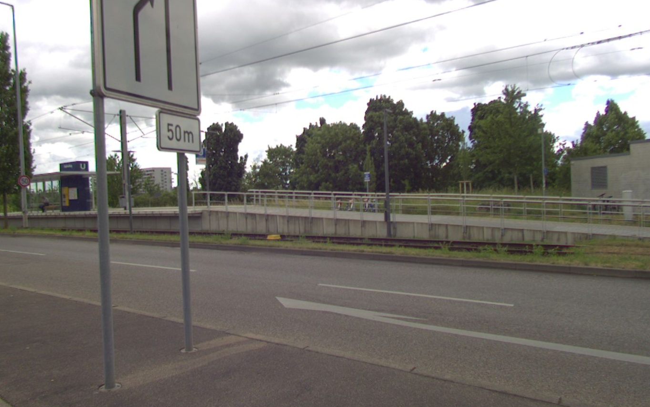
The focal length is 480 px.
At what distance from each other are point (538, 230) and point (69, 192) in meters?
30.5

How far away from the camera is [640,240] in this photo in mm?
14358

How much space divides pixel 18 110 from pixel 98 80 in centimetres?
2621

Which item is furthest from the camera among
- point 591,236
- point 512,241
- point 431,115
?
point 431,115

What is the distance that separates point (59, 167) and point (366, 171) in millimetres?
23970

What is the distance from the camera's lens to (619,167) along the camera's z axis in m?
29.1

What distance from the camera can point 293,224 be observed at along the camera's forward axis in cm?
2069

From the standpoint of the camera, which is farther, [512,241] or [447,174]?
[447,174]

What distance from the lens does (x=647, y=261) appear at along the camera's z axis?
10.1m

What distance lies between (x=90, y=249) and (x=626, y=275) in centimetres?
1372

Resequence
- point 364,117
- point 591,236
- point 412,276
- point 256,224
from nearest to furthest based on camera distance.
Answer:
point 412,276, point 591,236, point 256,224, point 364,117

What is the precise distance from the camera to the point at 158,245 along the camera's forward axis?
49.7 feet

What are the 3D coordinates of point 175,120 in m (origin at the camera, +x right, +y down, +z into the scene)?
(-1.29, -0.70, 3.98)

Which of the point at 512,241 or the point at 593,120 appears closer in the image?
the point at 512,241

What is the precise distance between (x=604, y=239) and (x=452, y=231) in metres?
4.37

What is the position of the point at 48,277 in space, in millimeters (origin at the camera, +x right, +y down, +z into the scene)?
(-5644, 1466, 9178)

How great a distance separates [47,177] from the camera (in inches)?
1286

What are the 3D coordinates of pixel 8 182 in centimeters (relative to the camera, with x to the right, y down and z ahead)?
(-1665, -106, 2330)

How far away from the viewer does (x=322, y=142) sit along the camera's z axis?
145 feet

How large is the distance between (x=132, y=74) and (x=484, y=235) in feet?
49.5

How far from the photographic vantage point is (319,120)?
169 ft

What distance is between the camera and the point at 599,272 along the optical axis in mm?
9127

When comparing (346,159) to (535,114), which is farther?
(346,159)
